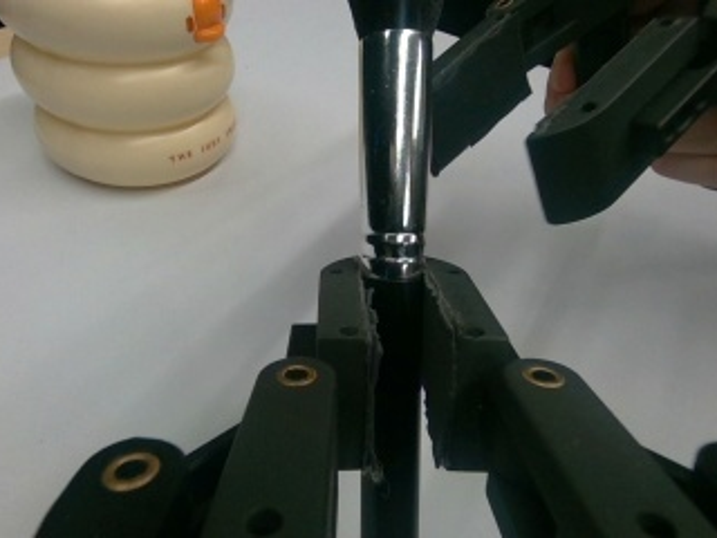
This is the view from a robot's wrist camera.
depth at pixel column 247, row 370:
18.9cm.
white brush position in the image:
Can't see any white brush.
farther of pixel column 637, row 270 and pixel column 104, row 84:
Pixel column 637, row 270.
